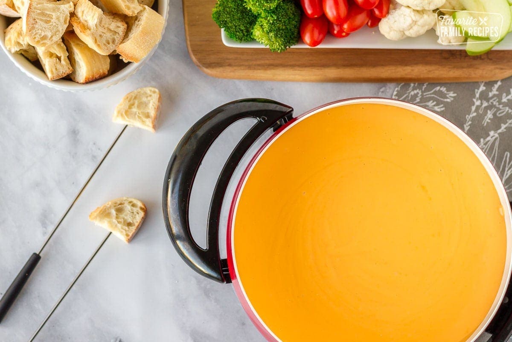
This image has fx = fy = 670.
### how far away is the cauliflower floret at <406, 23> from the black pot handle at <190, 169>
Roughly 20.2 cm.

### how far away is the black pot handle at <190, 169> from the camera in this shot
50.1 cm.

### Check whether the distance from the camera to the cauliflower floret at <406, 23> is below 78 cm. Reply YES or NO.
YES.

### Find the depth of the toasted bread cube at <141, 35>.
Roughly 51.5 cm from the viewpoint.

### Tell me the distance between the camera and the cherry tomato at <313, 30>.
52.7 cm or so.

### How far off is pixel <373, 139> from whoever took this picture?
51.2 cm, roughly.

